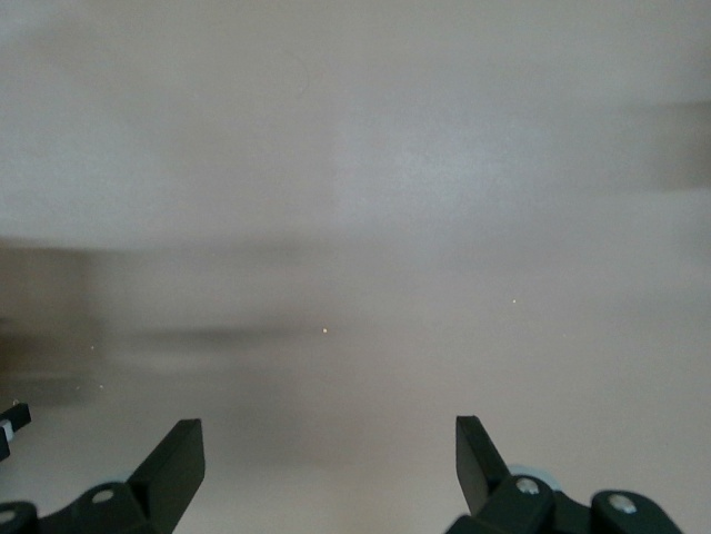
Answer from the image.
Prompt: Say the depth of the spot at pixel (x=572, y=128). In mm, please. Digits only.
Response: 517

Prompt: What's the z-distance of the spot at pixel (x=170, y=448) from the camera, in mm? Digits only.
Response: 127

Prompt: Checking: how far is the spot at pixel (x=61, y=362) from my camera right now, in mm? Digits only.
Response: 573

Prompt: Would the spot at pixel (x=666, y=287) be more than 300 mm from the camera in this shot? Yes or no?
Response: Yes.

